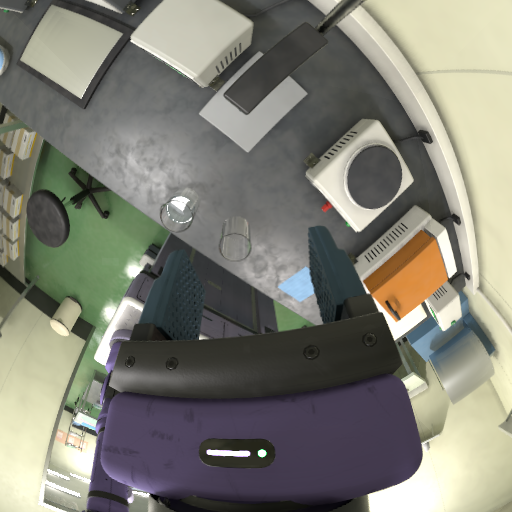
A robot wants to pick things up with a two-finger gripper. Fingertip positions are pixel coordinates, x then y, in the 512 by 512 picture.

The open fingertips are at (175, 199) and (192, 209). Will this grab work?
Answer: No

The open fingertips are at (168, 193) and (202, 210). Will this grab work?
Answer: Yes

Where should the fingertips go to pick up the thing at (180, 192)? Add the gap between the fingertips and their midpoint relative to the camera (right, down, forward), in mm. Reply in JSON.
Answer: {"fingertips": [[172, 190], [201, 210]], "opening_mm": 75, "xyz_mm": [-143, -115, 440]}

